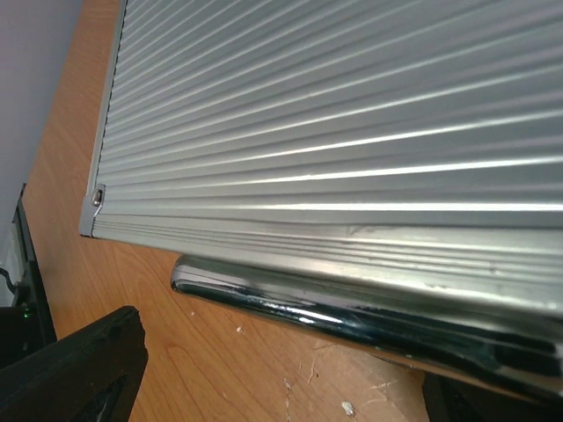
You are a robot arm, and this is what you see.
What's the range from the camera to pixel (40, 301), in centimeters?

approx. 36.3 cm

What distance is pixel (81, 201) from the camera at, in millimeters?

approx. 336 mm

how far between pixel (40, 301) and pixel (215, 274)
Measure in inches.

approx. 15.1 in

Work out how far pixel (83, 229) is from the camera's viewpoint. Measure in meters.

approx. 0.129 m

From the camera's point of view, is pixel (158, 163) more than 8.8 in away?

no

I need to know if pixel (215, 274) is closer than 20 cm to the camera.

yes

